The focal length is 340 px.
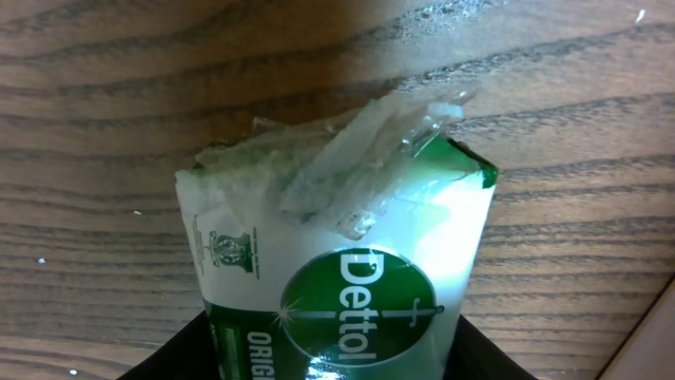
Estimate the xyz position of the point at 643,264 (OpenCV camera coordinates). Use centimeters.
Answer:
(8.2, 2.0, 9.2)

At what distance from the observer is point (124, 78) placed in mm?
72

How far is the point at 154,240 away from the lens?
88 mm

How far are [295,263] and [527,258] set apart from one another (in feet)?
0.22

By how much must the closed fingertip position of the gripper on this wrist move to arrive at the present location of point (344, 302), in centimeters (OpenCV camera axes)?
(0.2, -1.3, -3.3)

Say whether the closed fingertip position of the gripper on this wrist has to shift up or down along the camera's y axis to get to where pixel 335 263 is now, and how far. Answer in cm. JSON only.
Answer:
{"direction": "up", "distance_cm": 2.1}

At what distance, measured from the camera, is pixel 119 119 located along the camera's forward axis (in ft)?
0.25

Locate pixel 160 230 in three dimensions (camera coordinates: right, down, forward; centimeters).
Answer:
(-4.6, 1.0, 8.7)

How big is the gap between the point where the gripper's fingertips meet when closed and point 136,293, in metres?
0.06

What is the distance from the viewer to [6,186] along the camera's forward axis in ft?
0.27

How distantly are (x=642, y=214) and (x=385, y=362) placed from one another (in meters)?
0.07

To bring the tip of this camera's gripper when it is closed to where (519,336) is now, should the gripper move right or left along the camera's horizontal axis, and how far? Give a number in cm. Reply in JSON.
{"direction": "right", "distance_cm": 5.5}

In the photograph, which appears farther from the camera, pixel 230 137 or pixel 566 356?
pixel 566 356

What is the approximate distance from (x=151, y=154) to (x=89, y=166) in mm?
16

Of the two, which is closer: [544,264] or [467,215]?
[467,215]

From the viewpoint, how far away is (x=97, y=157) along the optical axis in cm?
7.9

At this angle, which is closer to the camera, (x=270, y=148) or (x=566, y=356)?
(x=270, y=148)

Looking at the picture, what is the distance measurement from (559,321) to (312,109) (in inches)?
3.69

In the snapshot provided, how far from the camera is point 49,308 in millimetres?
98

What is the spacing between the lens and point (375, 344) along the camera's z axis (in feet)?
0.21

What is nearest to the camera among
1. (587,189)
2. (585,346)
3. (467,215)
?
(467,215)

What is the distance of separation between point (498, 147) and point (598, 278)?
0.05m

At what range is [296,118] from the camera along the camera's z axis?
2.98 inches

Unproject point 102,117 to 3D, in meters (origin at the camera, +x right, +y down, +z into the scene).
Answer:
(-0.052, -0.016, 0.075)

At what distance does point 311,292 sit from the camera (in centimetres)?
6.2

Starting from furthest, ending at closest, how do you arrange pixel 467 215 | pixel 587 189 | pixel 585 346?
pixel 585 346
pixel 587 189
pixel 467 215

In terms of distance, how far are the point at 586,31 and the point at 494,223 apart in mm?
46
